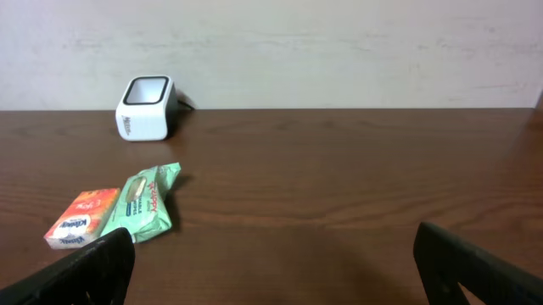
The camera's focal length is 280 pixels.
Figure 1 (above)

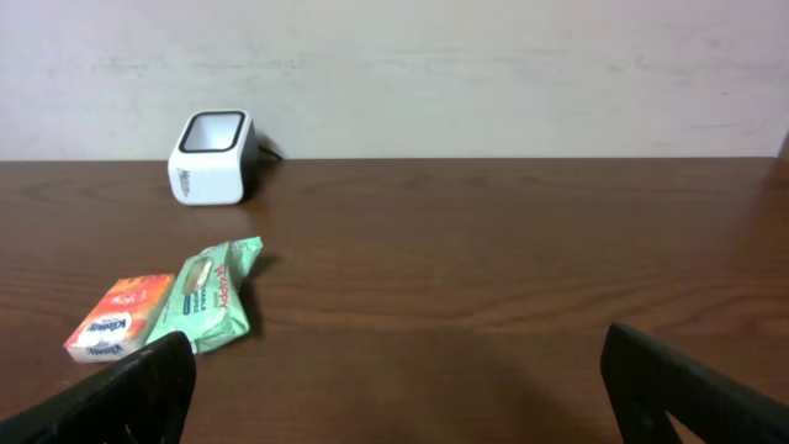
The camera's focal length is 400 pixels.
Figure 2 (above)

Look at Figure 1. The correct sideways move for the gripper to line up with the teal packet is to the left.
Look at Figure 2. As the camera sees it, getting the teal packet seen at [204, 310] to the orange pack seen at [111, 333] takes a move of 61 mm to the left, 15 mm down and 10 mm back.
